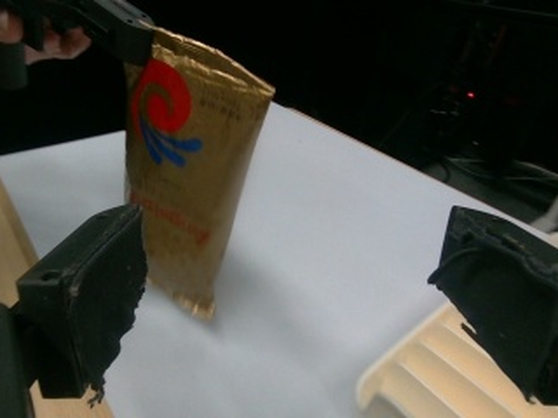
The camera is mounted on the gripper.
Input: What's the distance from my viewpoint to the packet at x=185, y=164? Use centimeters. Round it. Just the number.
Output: 22
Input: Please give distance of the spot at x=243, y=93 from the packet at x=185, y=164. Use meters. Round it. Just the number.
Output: 0.06
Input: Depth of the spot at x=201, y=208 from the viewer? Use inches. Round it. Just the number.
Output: 9
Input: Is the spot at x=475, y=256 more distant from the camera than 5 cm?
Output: Yes.
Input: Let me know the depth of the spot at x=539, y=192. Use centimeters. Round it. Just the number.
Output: 186
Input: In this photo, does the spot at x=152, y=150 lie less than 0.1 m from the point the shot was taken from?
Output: No.
